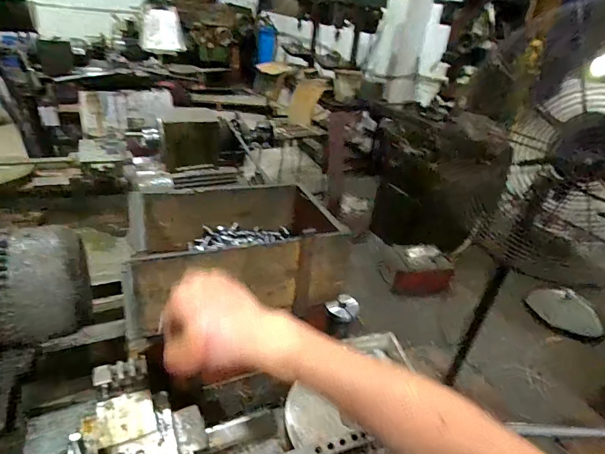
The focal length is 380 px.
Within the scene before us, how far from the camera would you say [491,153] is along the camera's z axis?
6.156ft

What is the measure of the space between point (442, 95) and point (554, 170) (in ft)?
4.957

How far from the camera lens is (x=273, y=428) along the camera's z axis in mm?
566

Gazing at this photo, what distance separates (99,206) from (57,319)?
855 millimetres

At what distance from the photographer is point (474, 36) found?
1977 millimetres

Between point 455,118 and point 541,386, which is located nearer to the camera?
point 541,386

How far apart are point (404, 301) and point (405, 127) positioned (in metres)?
1.055

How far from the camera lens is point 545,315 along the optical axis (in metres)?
2.296

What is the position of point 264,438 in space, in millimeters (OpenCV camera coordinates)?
(-56, 312, 560)

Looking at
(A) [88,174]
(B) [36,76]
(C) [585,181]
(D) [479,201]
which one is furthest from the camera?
(B) [36,76]

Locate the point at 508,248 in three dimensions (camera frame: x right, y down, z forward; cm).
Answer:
(111.4, 11.7, 205.3)

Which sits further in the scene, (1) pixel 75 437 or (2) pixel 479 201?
(2) pixel 479 201

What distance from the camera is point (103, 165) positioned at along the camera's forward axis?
1.098 meters

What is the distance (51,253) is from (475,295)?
2071 millimetres

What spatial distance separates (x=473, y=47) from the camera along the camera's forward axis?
2015mm

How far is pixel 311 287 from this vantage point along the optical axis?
0.679 m

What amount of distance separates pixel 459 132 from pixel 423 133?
0.833 ft

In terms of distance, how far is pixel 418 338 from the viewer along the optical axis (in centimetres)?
210.6

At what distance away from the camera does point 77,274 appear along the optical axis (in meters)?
0.613

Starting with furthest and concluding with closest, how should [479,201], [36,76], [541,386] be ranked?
[36,76], [479,201], [541,386]

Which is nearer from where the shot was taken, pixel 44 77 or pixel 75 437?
pixel 75 437

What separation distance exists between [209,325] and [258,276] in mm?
313

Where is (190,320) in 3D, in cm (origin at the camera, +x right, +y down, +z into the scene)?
(-9.5, 7.9, 32.4)
